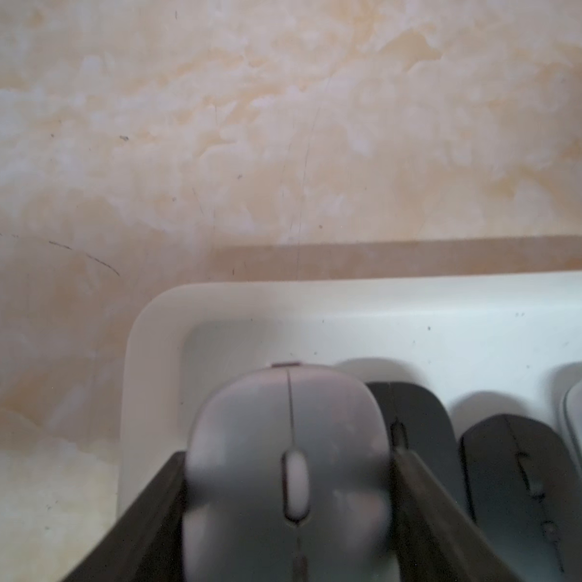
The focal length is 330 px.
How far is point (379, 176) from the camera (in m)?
0.204
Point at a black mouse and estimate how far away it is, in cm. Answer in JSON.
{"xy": [535, 516], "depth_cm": 13.8}
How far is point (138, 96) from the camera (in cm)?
21.4
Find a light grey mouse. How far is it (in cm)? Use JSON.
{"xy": [286, 516], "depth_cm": 7.3}
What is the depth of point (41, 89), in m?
0.214
